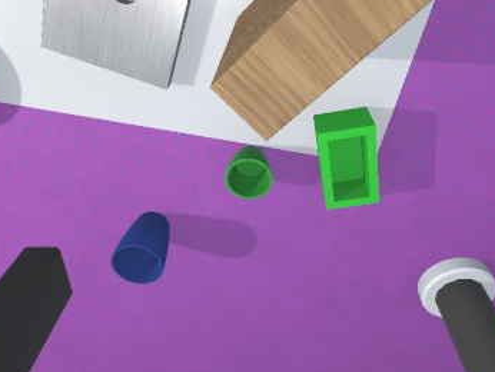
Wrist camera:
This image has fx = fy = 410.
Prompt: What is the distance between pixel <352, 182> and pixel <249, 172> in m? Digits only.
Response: 0.109

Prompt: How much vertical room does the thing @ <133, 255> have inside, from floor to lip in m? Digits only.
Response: 0.064

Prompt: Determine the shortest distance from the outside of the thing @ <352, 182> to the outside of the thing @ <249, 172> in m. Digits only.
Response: 0.047

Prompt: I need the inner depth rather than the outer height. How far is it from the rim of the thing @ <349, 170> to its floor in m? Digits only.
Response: 0.035

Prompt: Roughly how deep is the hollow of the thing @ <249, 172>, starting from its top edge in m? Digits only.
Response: 0.032

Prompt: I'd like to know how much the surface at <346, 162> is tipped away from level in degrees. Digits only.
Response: 0

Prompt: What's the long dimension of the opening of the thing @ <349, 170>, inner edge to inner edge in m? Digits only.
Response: 0.068

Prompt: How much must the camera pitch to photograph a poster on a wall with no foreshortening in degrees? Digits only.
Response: 57

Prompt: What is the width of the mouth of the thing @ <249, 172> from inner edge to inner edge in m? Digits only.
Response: 0.041

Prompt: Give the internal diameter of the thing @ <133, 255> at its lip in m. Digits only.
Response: 0.052

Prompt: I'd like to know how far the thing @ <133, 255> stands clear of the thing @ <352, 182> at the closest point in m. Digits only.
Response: 0.178

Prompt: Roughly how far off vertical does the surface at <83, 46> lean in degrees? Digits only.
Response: 90

